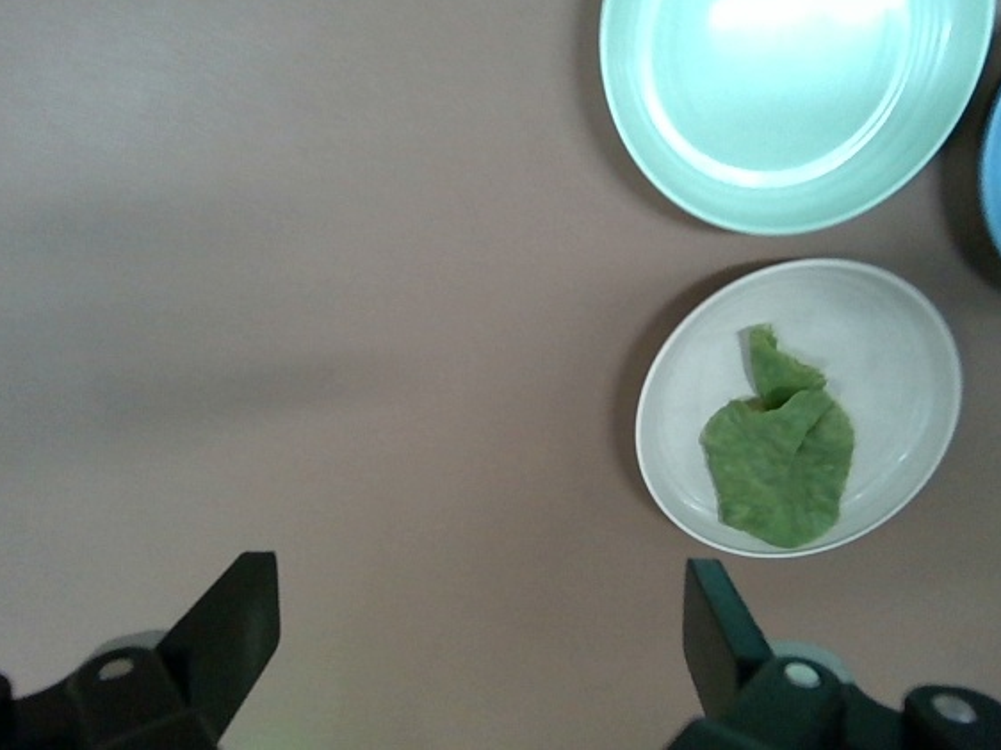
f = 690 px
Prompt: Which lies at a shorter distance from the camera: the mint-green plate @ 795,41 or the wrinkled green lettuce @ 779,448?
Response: the mint-green plate

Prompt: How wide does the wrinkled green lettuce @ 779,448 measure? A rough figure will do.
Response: 9 centimeters

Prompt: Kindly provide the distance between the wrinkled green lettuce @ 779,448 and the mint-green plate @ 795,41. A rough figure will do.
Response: 23 centimeters

